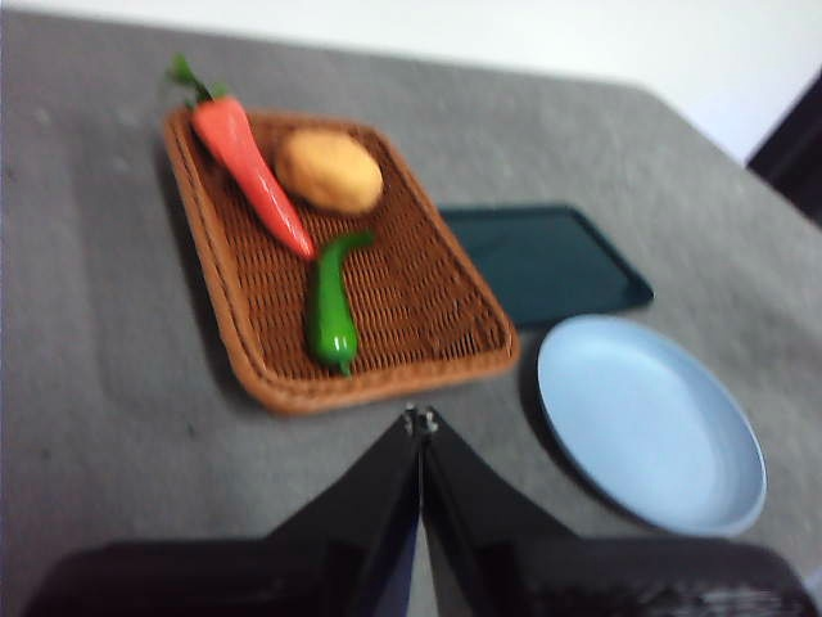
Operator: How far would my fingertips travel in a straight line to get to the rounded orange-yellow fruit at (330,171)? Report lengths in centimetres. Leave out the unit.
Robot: 36.5
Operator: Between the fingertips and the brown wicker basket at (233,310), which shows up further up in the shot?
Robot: The brown wicker basket at (233,310)
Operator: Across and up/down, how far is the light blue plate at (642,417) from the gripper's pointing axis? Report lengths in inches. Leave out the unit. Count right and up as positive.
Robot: (7.3, -7.2)
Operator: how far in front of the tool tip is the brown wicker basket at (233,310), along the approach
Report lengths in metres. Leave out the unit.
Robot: 0.201
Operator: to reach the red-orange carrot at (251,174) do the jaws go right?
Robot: No
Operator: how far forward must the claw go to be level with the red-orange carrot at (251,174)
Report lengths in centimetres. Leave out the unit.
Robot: 32.9
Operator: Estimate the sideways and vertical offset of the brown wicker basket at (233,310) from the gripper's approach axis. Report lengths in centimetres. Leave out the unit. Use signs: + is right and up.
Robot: (-10.9, -4.7)
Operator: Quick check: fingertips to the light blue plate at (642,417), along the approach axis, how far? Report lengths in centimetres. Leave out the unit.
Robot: 31.0
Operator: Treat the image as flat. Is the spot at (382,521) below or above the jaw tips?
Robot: Below
